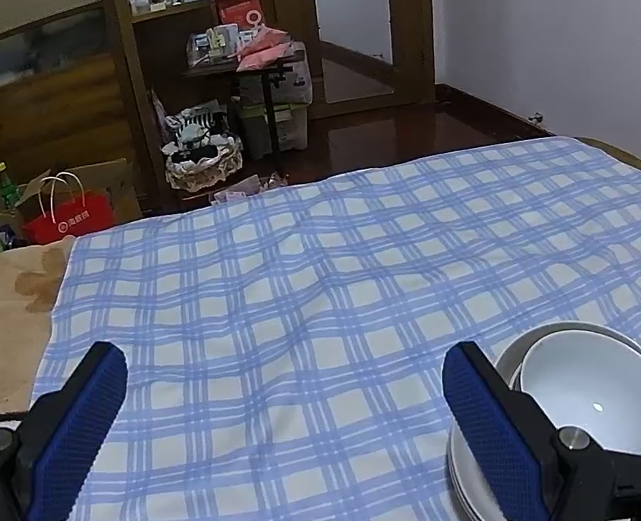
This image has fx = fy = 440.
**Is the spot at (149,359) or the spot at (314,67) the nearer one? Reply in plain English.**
The spot at (149,359), I think.

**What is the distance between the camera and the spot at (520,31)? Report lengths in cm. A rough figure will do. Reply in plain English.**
Looks like 161 cm.

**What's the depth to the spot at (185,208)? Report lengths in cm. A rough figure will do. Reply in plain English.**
Estimated at 141 cm.

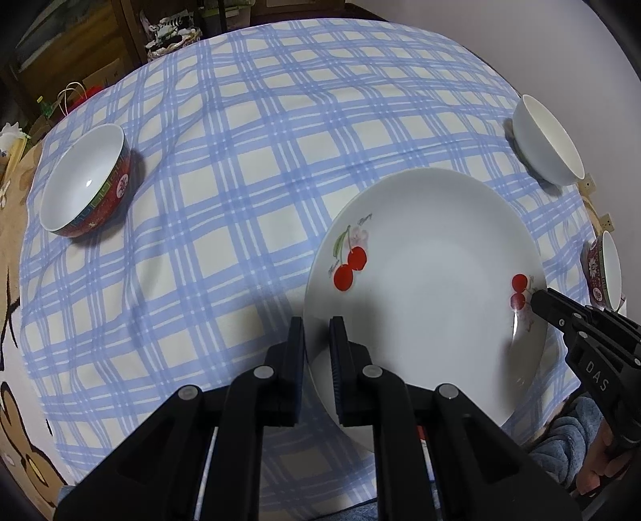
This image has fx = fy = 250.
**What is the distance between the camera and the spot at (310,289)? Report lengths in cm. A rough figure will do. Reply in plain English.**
Looks like 12 cm.

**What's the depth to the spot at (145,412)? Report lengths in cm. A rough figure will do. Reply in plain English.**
Estimated at 13 cm.

